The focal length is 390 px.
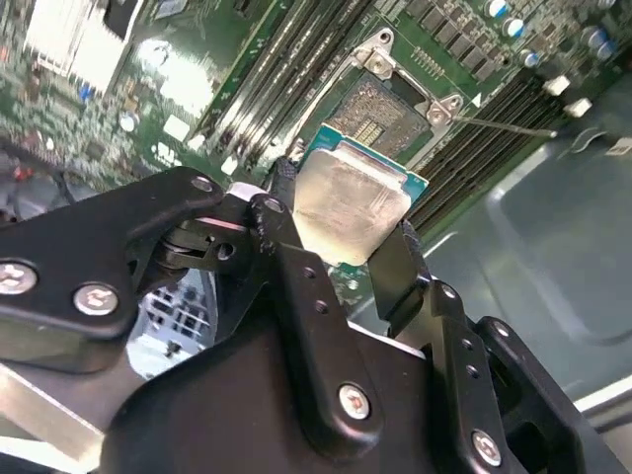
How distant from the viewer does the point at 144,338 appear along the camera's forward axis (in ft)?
0.76

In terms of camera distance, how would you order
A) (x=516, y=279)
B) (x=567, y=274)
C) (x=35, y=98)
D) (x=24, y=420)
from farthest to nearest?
(x=35, y=98)
(x=516, y=279)
(x=567, y=274)
(x=24, y=420)

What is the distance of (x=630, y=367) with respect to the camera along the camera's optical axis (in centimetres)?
13.8

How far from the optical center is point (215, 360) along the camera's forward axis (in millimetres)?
65

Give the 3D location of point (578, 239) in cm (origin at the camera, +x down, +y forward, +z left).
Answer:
(0.2, 19.3, -13.2)

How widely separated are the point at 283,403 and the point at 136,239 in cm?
4.3

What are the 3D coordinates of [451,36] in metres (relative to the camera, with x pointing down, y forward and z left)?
(-0.105, 0.205, -0.073)

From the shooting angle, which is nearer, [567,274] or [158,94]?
[567,274]

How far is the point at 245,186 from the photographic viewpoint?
0.13 meters

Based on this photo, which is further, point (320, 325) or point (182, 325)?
point (182, 325)

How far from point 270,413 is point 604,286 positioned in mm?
173

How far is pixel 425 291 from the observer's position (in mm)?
121

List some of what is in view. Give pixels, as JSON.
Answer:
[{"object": "thin wire lever", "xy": [505, 126]}]

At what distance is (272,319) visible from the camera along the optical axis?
80mm

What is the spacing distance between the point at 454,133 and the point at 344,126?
0.224ft

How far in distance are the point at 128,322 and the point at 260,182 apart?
205mm

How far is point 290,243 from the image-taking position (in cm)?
10.0

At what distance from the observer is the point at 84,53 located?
208 millimetres
